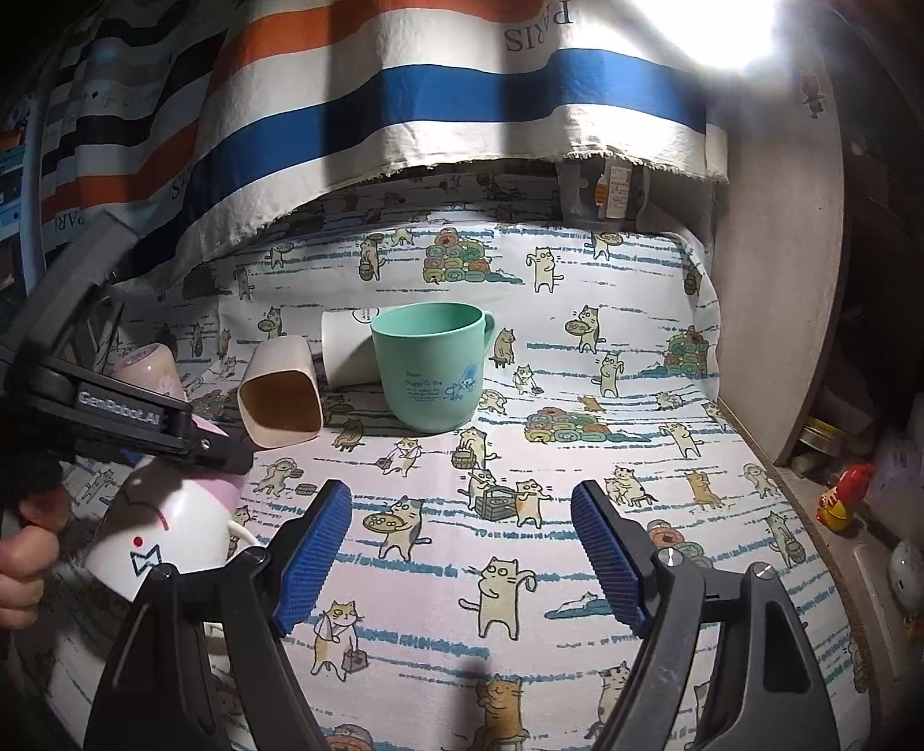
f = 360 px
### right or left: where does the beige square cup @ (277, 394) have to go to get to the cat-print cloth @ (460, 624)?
right

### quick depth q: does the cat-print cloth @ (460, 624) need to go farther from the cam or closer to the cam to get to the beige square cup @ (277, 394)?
farther

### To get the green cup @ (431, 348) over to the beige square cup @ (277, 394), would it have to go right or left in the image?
left

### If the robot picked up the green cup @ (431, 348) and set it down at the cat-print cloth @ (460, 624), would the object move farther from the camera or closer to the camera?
closer

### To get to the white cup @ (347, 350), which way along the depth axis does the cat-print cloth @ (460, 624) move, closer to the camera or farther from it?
farther

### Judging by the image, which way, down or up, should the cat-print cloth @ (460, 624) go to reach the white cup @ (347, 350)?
up

